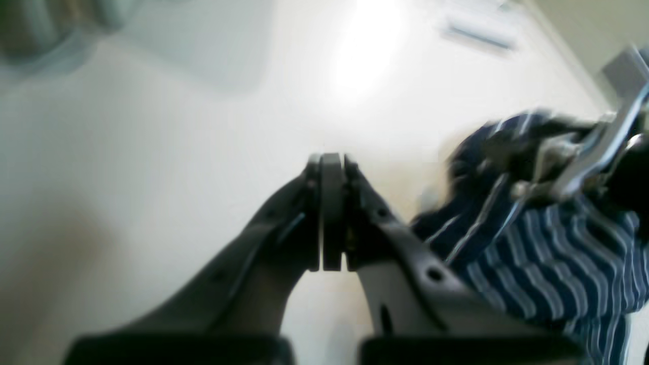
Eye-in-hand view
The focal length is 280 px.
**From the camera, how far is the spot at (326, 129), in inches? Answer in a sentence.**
In camera coordinates, the spot at (326, 129) has a depth of 13.3 inches.

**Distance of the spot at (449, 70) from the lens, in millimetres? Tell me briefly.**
The spot at (449, 70) sits 479 millimetres from the camera.

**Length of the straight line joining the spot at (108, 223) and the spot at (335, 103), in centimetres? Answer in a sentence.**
The direct distance between the spot at (108, 223) and the spot at (335, 103) works out to 27.4 centimetres.

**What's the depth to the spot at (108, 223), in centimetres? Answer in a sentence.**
The spot at (108, 223) has a depth from the camera of 22.4 centimetres.

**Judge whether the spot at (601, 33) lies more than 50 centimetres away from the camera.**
yes

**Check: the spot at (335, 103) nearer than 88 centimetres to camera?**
yes

